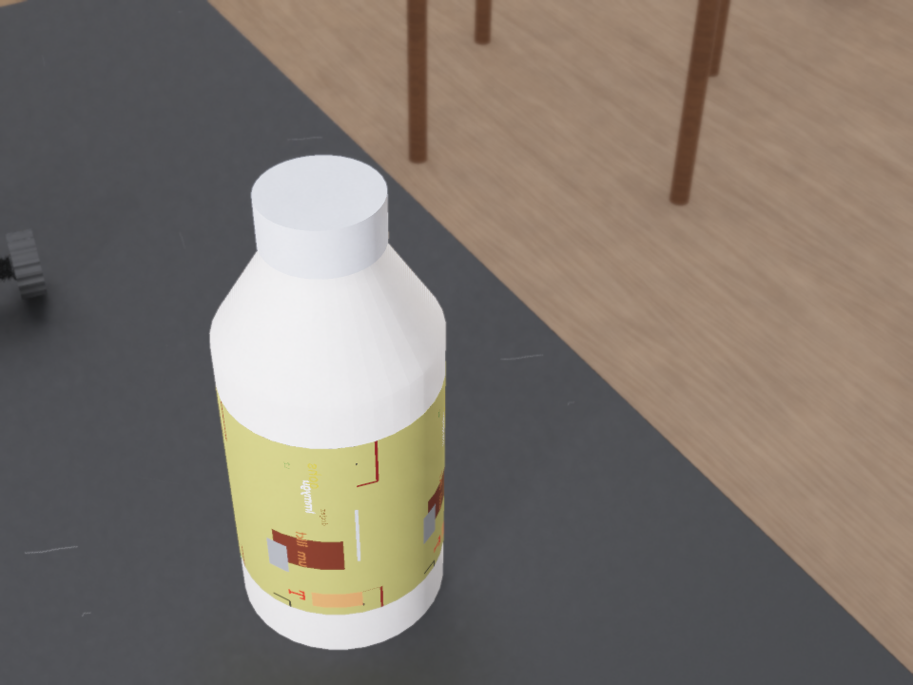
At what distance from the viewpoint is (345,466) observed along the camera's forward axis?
30.0 centimetres

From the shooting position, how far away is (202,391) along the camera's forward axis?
0.422m

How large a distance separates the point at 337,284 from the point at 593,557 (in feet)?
0.437

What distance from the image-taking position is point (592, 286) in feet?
5.349

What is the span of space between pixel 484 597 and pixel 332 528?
0.065 meters

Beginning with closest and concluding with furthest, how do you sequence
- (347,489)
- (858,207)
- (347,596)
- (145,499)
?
(347,489), (347,596), (145,499), (858,207)

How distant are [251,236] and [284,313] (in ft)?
0.692

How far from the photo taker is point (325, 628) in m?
0.339

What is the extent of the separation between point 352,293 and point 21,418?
176mm

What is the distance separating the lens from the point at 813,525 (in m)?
1.328

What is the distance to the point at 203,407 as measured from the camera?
41.6 cm

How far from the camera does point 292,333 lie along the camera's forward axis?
0.935 ft

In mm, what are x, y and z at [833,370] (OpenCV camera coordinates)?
(447, 33, 1514)

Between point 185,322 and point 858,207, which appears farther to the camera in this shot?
point 858,207

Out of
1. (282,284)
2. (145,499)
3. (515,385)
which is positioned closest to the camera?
(282,284)

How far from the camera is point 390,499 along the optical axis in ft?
1.027

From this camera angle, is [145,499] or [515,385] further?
[515,385]

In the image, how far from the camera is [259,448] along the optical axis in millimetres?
302

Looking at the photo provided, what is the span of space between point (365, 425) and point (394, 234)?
207mm

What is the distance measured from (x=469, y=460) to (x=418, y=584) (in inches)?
2.53

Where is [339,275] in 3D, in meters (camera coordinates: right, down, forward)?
(-0.026, -0.015, 0.280)

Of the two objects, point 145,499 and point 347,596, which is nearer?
point 347,596

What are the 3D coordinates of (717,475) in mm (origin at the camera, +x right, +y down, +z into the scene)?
(283, 144, 1381)
